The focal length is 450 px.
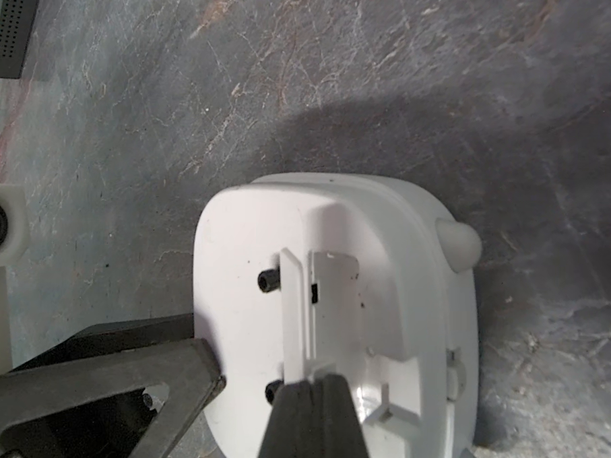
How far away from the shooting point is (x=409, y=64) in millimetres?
138

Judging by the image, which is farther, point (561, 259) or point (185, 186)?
point (185, 186)

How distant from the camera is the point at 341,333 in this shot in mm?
117

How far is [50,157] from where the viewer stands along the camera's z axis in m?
0.377

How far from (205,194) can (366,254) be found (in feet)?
0.425

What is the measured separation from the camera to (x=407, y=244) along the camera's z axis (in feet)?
0.383

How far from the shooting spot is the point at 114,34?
277 millimetres

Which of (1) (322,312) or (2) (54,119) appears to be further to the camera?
(2) (54,119)

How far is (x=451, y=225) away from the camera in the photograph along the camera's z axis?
4.97 inches

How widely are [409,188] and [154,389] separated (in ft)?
0.366

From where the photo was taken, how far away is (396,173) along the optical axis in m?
0.147

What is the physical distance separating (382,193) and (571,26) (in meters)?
0.062

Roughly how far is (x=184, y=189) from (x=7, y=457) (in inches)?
4.90

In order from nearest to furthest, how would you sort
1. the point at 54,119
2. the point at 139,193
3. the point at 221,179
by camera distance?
the point at 221,179
the point at 139,193
the point at 54,119

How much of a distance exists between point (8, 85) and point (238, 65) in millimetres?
379

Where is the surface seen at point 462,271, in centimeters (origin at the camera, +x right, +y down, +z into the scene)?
(4.4, 1.0, 12.8)

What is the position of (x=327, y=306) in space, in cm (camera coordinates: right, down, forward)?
(0.5, 1.7, 11.6)

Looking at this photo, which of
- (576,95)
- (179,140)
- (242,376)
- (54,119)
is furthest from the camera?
(54,119)

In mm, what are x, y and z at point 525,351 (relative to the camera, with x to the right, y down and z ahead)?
(59, 30, 127)

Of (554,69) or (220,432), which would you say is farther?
(220,432)

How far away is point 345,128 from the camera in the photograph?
0.522ft

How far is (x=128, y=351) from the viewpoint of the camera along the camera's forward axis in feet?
0.513

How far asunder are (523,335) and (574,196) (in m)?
0.038
